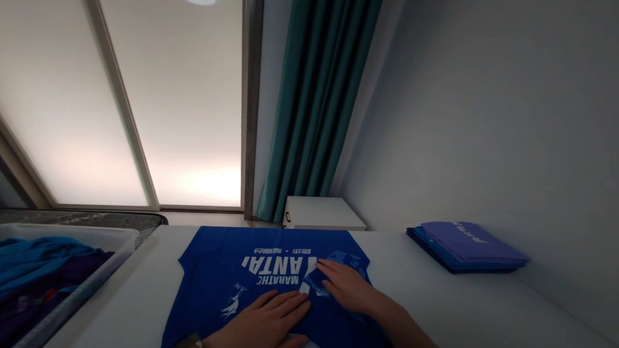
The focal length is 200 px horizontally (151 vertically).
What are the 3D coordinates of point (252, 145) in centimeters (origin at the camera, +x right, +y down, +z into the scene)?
(-40.0, -26.0, 135.1)

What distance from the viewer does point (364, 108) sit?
136.2 centimetres

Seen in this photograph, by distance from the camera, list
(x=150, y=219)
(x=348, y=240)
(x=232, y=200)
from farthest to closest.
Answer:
(x=232, y=200)
(x=150, y=219)
(x=348, y=240)

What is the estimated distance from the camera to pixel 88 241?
38.4 cm

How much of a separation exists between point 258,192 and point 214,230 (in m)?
0.988

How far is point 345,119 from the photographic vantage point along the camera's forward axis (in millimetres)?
1250

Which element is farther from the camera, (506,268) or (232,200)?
(232,200)

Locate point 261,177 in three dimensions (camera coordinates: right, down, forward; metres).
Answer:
(-0.360, 0.041, 1.436)

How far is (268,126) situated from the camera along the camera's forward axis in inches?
48.50

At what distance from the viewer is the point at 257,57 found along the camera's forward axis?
43.55 inches

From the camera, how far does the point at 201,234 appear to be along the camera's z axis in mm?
494

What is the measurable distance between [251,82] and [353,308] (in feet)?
4.518

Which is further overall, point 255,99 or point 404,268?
point 255,99

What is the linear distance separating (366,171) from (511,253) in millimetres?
806

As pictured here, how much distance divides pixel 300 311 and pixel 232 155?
1.445m

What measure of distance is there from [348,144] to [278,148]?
525 millimetres

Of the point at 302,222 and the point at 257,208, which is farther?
the point at 257,208

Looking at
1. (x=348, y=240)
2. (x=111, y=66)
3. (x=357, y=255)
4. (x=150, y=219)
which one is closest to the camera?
(x=357, y=255)

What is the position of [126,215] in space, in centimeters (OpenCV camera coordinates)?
(-84.4, 25.4, 78.7)

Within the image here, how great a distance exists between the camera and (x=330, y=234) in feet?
1.954

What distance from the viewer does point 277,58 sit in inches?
41.58

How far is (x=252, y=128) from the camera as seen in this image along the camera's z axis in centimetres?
128.3

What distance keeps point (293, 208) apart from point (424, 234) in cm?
81.1
